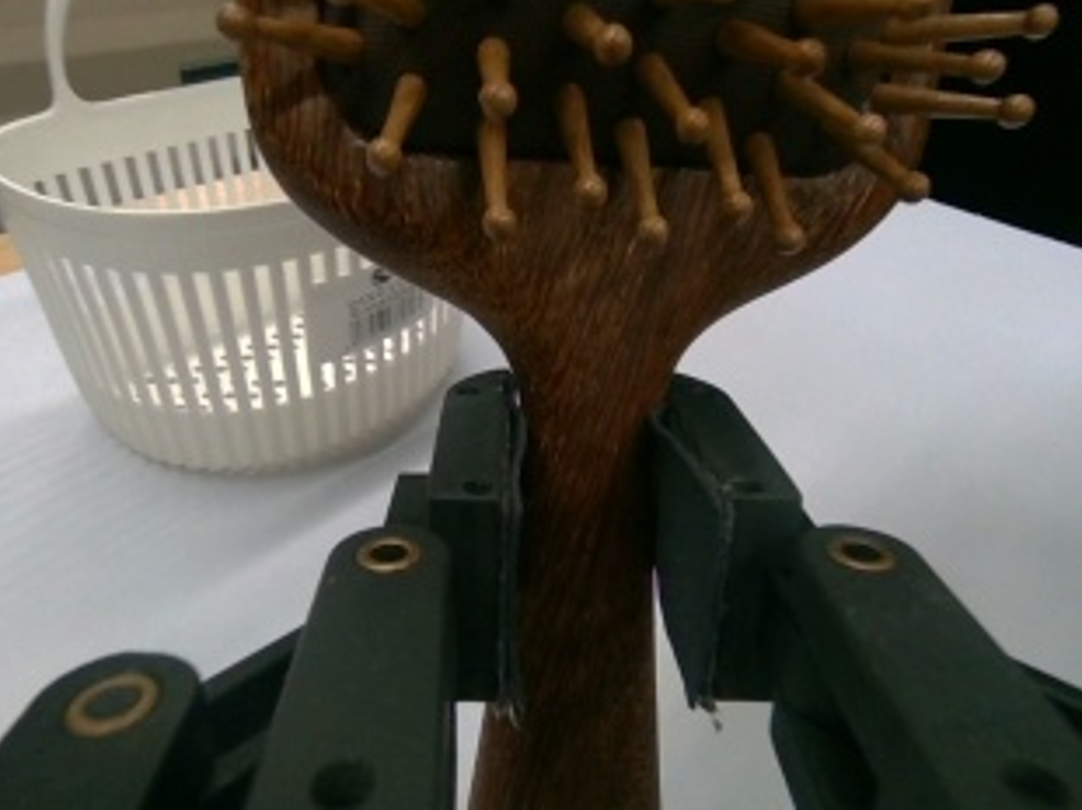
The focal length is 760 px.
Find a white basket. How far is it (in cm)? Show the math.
Pixel: (260, 354)
Edges: (39, 116), (357, 450)
Apparent span = sqrt((357 - 39)**2 + (450 - 116)**2) = 461 px
Actual span ~ 15.2 cm
Depth = focal length * actual span / apparent span = 760 * 15.2 / 461 = 25.1 cm
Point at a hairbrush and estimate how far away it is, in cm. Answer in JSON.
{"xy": [598, 144], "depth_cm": 8.1}
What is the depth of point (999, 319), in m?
0.369
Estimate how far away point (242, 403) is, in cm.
24.0
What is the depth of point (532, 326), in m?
0.085
